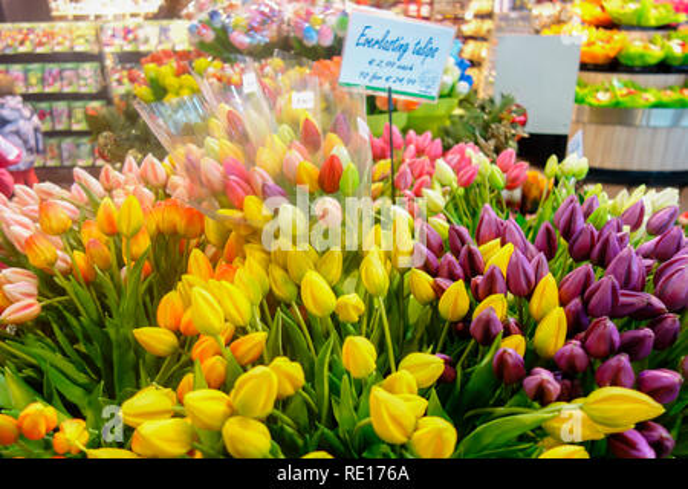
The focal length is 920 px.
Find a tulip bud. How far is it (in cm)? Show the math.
Location: (162, 439)
Edge pixels: (132, 442), (193, 434)
Span in pixels = √((193 - 132)² + (442 - 434)²) = 62 px
Physical span ≈ 5.1 cm
Distance = focal length · physical span / span in pixels = 920 · 5.1 / 62 = 75.7 cm
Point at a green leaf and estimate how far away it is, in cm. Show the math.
Location: (500, 433)
Edge pixels: (457, 450), (555, 413)
Span in pixels = √((555 - 457)² + (450 - 413)²) = 105 px
Physical span ≈ 9.0 cm
Distance = focal length · physical span / span in pixels = 920 · 9.0 / 105 = 78.9 cm
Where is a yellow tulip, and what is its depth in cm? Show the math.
Location: (619, 407)
Edge pixels: (583, 405), (662, 408)
Span in pixels = √((662 - 583)² + (408 - 405)²) = 79 px
Physical span ≈ 6.4 cm
Distance = focal length · physical span / span in pixels = 920 · 6.4 / 79 = 74.5 cm
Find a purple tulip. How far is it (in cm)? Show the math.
Location: (569, 219)
Edge pixels: (566, 240), (574, 196)
Span in pixels = √((574 - 566)² + (240 - 196)²) = 45 px
Physical span ≈ 4.7 cm
Distance = focal length · physical span / span in pixels = 920 · 4.7 / 45 = 96.1 cm
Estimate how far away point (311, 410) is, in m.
0.88
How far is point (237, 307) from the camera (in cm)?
83.2
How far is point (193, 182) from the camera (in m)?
1.01
